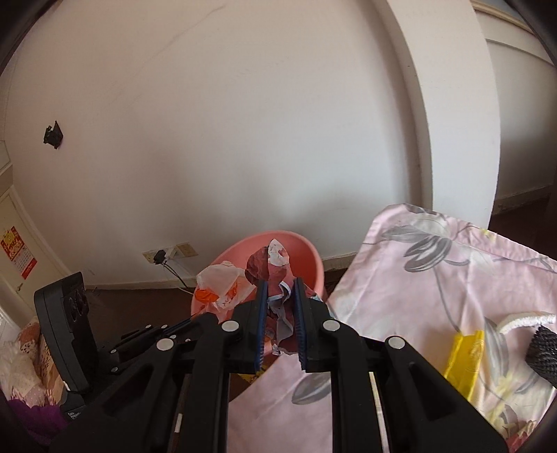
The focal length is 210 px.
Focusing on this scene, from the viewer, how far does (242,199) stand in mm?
744

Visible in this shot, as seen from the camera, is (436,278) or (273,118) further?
(273,118)

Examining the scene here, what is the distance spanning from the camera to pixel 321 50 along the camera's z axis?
39.7 cm

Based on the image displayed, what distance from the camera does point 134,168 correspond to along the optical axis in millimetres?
719

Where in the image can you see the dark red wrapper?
[269,268]

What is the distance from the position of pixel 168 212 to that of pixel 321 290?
2.671 ft

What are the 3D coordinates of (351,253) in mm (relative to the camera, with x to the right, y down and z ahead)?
(292, 98, 829)

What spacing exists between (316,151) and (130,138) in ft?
2.286

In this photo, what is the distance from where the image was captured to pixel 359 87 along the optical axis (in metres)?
0.447

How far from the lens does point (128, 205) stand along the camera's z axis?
0.867 meters

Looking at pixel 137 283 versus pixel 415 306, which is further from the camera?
pixel 137 283

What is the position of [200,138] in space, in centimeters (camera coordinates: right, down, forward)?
(-25.4, -29.1, 61.3)

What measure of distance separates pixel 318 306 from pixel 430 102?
52.4cm

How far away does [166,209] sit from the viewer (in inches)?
32.93

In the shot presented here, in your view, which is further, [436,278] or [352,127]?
[352,127]

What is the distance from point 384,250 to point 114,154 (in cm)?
101.9

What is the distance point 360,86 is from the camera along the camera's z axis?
0.443 meters

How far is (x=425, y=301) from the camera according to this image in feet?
0.678
